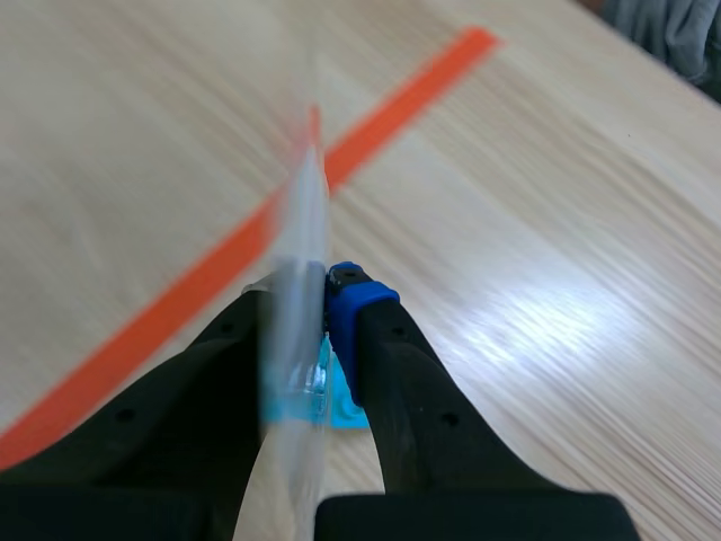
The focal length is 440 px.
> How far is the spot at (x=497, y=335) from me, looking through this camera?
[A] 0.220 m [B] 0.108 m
[A]
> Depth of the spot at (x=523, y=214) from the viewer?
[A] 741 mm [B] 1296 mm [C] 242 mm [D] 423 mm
[C]
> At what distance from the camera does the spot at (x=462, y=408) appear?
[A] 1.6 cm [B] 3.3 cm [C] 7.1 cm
[C]
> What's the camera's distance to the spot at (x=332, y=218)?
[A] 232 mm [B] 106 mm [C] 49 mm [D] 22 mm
[A]
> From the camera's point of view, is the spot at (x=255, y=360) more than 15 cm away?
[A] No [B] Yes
[A]
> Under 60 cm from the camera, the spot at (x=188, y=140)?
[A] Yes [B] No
[A]
